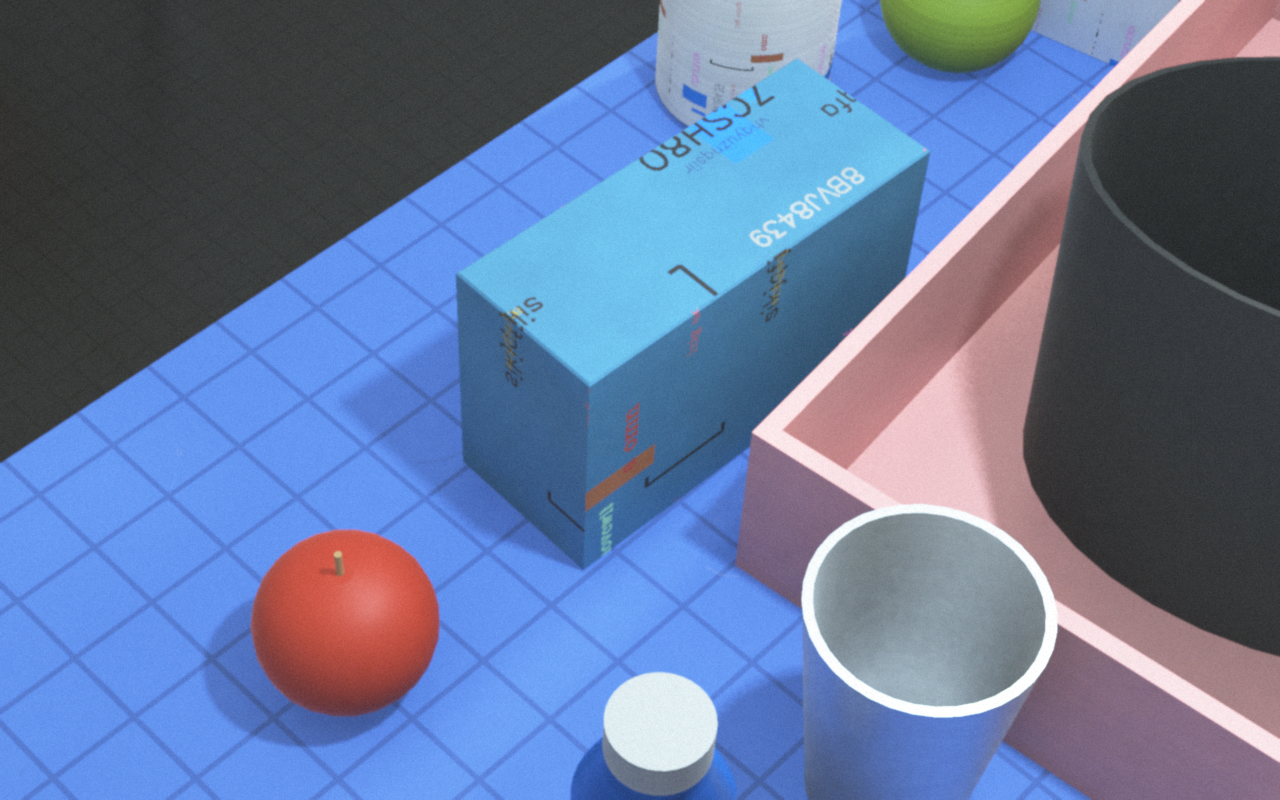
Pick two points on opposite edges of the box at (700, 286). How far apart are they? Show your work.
Actual span ≈ 19.6 cm
Endpoints: (464, 462), (906, 135)
Span in pixels = sqrt((906 - 464)^2 + (462 - 135)^2) = 550 px
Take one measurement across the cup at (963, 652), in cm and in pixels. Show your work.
Actual span ≈ 7.1 cm
Endpoints: (803, 652), (1050, 652)
Span in pixels = 1050 - 803 = 247 px
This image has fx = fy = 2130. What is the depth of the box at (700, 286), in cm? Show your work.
Distance from the camera = focal length * actual span / span in pixels = 2130 * 19.6 / 550 = 75.9 cm
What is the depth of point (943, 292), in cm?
76.4
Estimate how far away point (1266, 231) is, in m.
0.788
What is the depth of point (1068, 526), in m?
0.698
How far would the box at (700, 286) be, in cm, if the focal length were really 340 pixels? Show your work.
Distance from the camera = focal length * actual span / span in pixels = 340 * 19.6 / 550 = 12.1 cm
